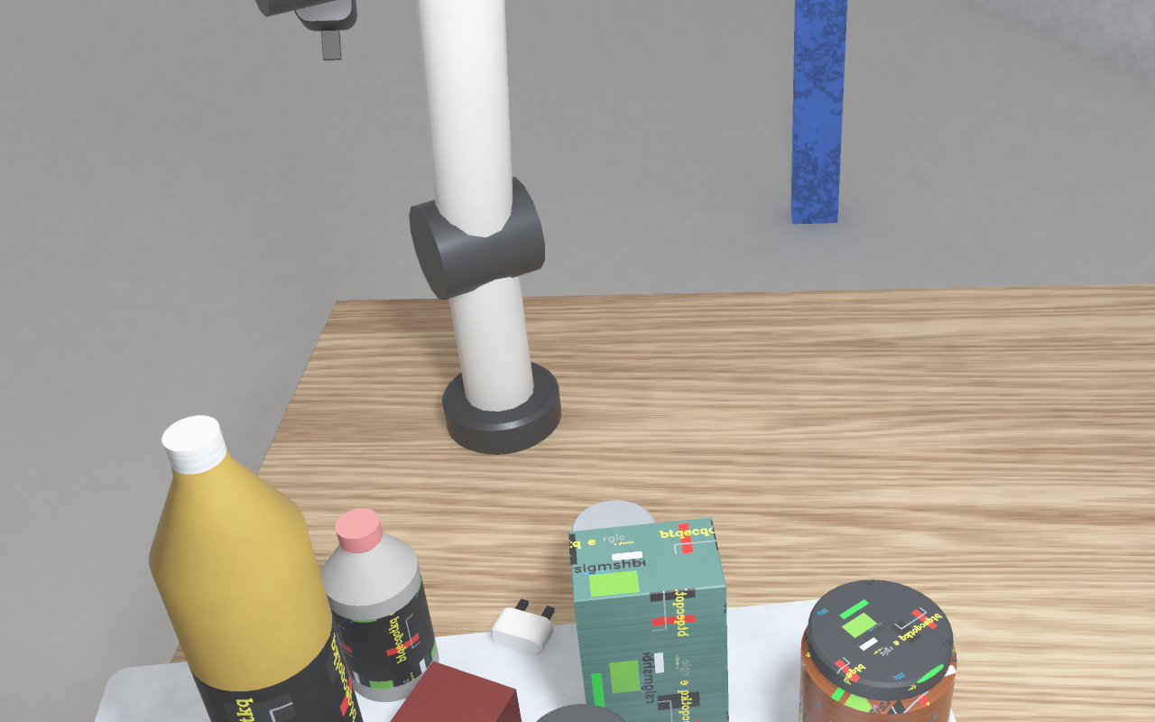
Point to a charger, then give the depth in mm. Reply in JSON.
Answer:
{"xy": [523, 628], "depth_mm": 908}

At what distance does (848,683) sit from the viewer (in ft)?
2.245

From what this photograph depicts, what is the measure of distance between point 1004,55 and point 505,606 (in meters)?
3.331

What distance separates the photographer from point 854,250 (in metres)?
2.928

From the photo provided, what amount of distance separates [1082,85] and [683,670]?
3260 mm

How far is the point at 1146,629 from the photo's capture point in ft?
2.904

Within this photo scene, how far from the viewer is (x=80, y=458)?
2.527 metres

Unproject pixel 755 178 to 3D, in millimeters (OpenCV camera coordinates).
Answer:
(474, -486, 3266)

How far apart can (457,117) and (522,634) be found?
1.261ft

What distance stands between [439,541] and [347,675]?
0.254 metres

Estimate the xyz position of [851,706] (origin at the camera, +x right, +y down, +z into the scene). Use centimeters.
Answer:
(15.4, 19.4, 68.9)

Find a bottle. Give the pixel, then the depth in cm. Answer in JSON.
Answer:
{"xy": [245, 589], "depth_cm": 66.5}

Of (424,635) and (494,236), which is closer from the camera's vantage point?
(424,635)

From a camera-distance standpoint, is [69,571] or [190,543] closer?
[190,543]

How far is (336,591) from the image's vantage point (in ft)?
2.742

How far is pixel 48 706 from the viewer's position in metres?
1.999

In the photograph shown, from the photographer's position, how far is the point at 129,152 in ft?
12.283

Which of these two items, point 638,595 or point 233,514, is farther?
point 638,595

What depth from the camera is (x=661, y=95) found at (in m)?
3.752
